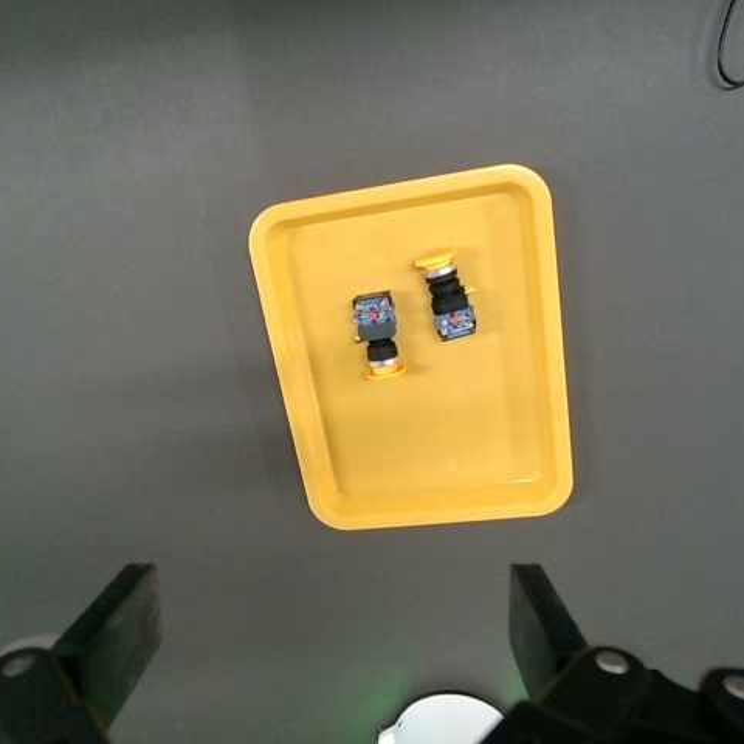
What's the minimum gripper opening that fits around the yellow tray at (459,440)? 10.5 in.
Depth of the yellow tray at (459,440) from the viewer? 24.0 in.
